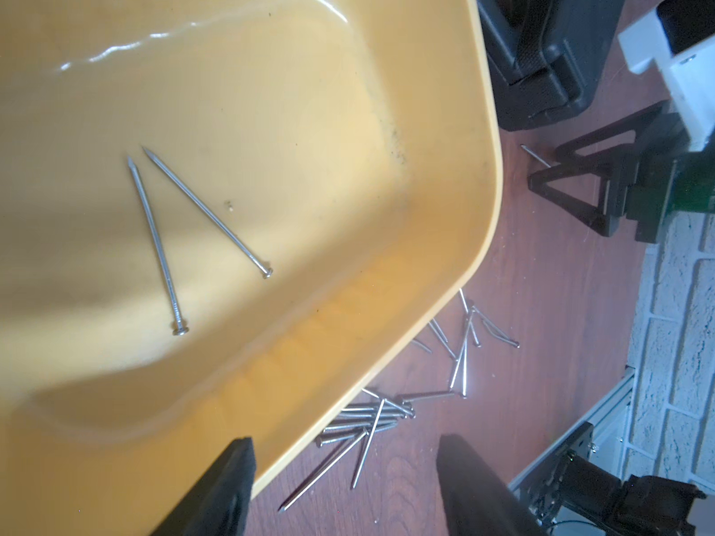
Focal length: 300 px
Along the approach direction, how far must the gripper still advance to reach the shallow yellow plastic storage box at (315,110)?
124mm.
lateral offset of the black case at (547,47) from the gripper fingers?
115mm right.
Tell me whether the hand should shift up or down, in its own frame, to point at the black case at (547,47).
Up.
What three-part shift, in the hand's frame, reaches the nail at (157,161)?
83mm left, 71mm up, 76mm forward.
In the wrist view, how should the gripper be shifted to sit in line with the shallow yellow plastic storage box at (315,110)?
18mm left, 90mm up.
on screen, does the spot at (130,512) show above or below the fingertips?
Below.
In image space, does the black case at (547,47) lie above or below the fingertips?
Above.
